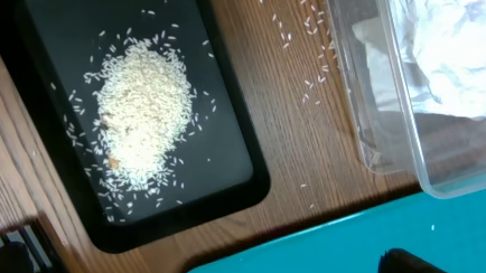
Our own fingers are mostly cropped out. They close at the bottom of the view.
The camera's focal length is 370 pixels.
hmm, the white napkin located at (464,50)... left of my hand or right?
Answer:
That's right.
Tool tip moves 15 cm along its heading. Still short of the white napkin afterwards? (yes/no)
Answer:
yes
